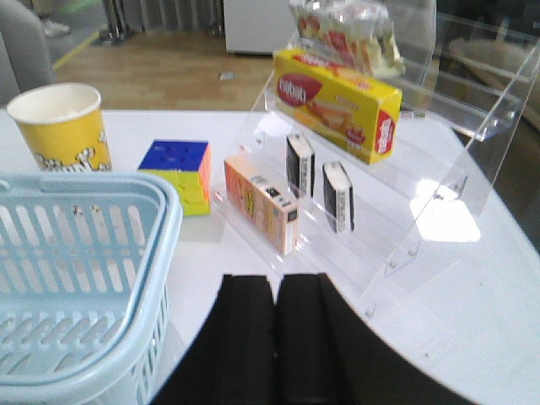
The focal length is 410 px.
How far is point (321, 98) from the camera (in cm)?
52.0
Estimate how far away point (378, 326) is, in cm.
49.5
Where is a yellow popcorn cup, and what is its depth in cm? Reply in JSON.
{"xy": [59, 120], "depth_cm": 53.2}
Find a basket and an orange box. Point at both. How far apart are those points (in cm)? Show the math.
Basket: at (89, 240), depth: about 44.9 cm
Orange box: at (349, 107), depth: about 48.4 cm
Offset in the image plane: about 32.4 cm
Depth offset = 48.4 - 44.9 = 3.5 cm
Straight-line distance = sqrt(offset in the image plane^2 + depth offset^2) = sqrt(32.4^2 + 3.5^2) = 32.6 cm
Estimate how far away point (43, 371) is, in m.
0.439
